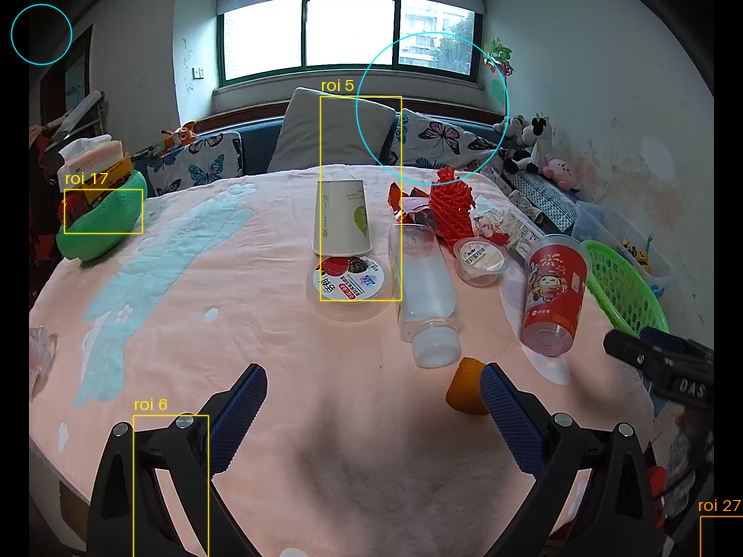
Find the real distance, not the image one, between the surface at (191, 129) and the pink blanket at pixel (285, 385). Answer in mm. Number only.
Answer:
1550
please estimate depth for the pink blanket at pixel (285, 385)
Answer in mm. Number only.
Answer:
202
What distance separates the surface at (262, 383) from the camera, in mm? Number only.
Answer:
102
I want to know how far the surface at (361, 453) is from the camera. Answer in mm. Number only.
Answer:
166
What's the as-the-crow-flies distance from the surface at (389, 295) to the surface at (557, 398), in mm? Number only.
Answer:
205
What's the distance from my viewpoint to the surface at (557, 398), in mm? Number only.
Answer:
191
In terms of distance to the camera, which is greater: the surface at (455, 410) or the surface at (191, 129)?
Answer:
surface at (191, 129)
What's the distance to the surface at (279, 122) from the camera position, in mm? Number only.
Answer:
1050
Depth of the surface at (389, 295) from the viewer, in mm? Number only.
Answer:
273
